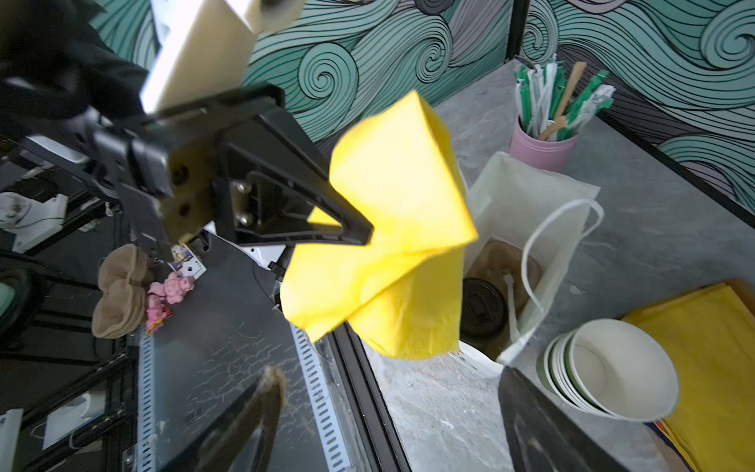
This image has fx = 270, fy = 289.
the bag at (531, 191) depth estimate - 0.35 m
finger alignment to the sheet at (392, 229) - Right: 0.00 m, then up: 0.03 m
TCP lateral offset to the bag at (531, 191) - Right: 0.19 m
jaw tips to the black cup lid at (484, 305) forward along the approach axis - 0.24 m
